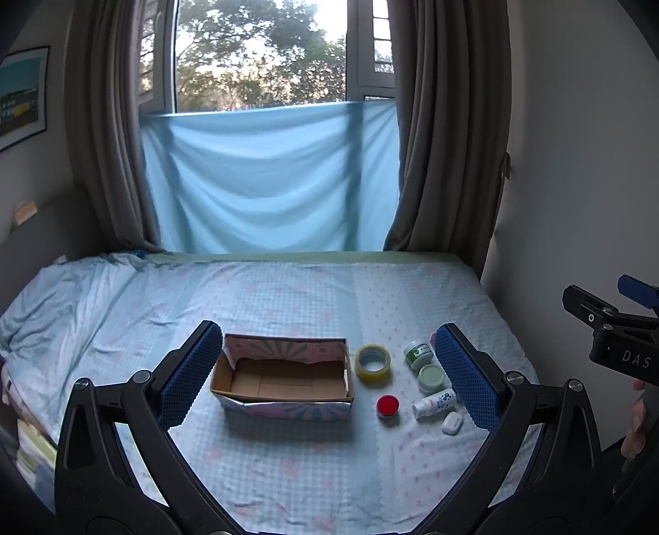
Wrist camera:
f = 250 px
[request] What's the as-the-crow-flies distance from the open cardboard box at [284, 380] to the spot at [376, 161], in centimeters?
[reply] 96.6 centimetres.
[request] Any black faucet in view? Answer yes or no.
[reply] No.
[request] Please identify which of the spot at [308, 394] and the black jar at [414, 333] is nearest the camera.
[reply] The camera can't see the black jar from here.
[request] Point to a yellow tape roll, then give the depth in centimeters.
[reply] [373, 364], 63.9 centimetres
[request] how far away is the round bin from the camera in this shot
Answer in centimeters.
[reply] This image doesn't seem to have a round bin in it.
